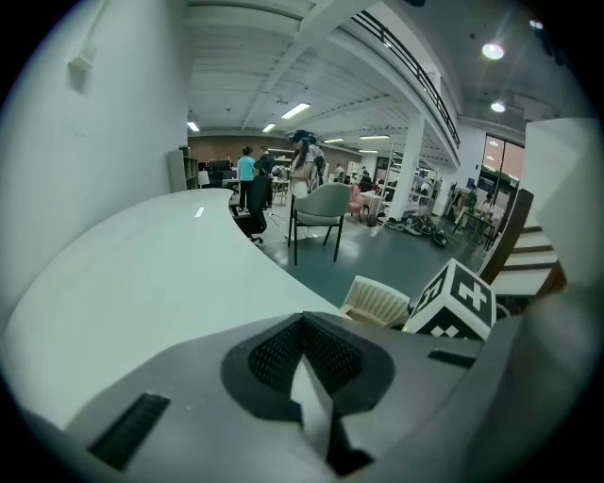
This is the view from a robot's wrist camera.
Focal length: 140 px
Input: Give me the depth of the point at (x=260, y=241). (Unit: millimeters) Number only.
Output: 2174
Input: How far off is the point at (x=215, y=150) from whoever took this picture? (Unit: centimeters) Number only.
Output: 443
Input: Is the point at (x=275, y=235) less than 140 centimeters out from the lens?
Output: No.
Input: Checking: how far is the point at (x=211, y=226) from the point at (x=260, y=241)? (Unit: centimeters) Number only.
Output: 196
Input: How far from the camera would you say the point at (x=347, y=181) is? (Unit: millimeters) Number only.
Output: 5162
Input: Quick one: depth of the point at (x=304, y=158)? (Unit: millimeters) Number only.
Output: 1702
